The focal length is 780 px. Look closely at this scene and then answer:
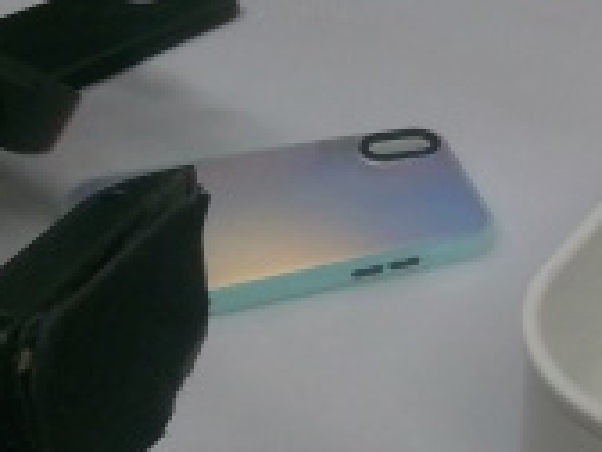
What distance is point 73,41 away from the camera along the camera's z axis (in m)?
0.397

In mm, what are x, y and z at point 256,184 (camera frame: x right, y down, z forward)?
(-16, -16, 311)

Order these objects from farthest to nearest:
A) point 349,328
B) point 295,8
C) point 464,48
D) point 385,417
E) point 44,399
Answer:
point 295,8 > point 464,48 > point 349,328 > point 385,417 > point 44,399

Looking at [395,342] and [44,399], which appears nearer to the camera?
[44,399]

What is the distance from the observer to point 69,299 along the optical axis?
7.1cm

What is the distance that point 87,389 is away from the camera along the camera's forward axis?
0.074 m

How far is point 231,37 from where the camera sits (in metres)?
0.411

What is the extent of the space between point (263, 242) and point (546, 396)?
17.2cm

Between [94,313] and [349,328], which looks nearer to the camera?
[94,313]

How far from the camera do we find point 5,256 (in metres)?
0.298

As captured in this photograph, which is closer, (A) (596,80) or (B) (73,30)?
(A) (596,80)

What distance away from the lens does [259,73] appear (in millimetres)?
381

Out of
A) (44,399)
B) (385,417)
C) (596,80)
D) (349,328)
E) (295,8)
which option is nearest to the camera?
(44,399)

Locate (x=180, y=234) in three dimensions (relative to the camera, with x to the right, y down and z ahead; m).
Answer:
(-0.012, 0.001, 0.089)

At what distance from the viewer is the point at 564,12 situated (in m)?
0.410

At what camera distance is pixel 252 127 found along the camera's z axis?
1.133 feet

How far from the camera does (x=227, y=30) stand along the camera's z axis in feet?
1.372

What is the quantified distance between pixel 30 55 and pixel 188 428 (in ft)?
0.747

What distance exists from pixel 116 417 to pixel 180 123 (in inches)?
11.10

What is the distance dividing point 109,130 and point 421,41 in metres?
0.158

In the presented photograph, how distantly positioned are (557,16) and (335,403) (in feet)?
0.900

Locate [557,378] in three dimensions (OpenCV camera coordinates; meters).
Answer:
(0.040, 0.024, 0.118)
